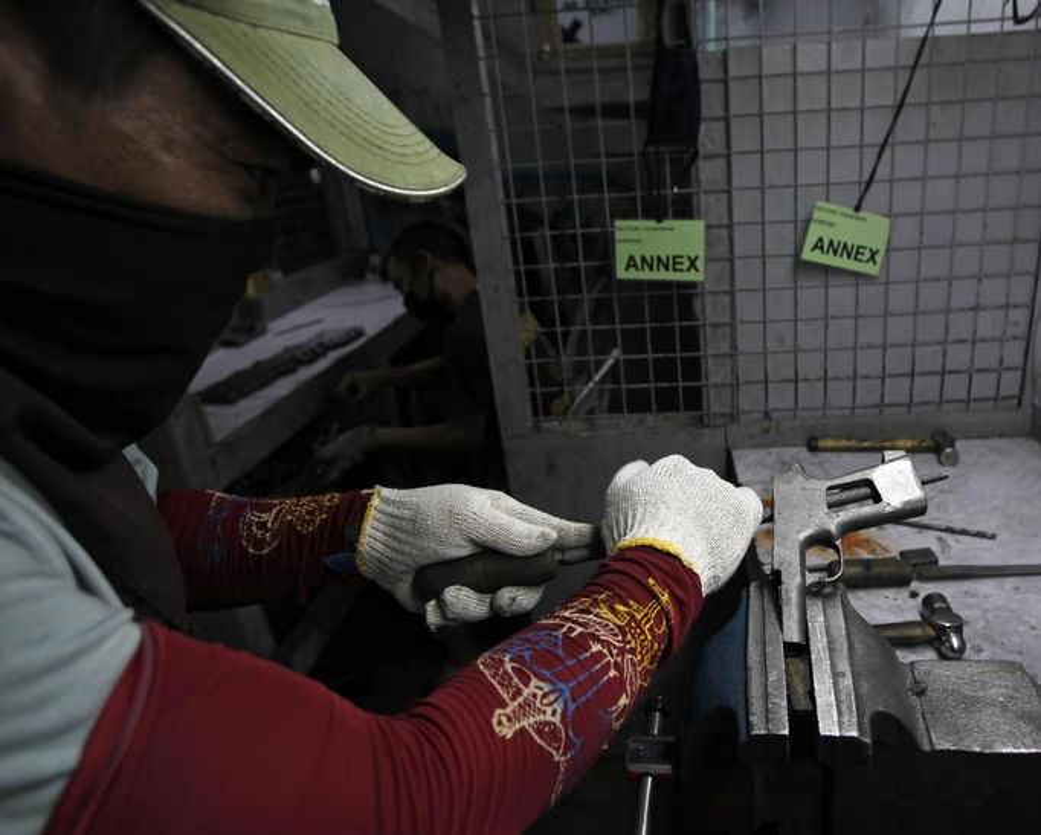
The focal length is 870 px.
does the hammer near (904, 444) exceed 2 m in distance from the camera No
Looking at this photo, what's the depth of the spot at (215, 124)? Roughly 0.70 m
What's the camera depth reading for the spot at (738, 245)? Roughly 1.35 m
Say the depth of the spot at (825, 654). Roughly 0.84 m
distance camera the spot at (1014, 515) Roughly 1.23 m
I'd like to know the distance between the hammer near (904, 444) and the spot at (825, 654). Roughly 0.67 m
